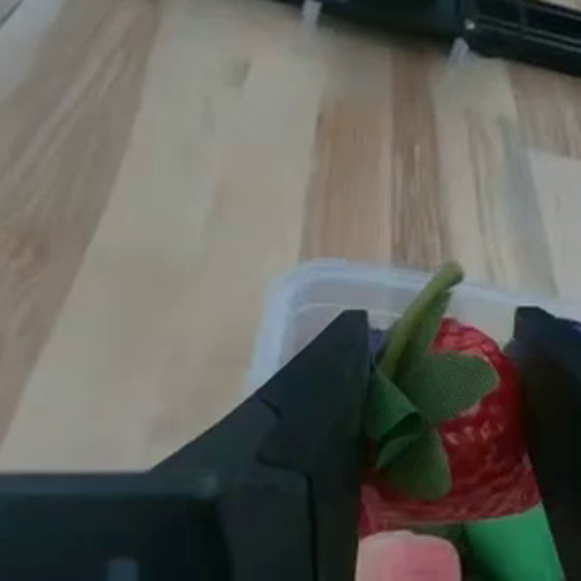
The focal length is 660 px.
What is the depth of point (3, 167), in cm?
29.0
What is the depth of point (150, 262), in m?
0.28
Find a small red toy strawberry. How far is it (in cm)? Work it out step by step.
Pixel: (450, 476)
Edges: (422, 292), (451, 521)
Size in pixels = sqrt((451 - 422)**2 + (521 - 292)**2) = 231 px
Physical size ~ 3.3 cm
Depth = focal length * physical size / size in pixels = 660 * 3.3 / 231 = 9.4 cm
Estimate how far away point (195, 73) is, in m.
0.38
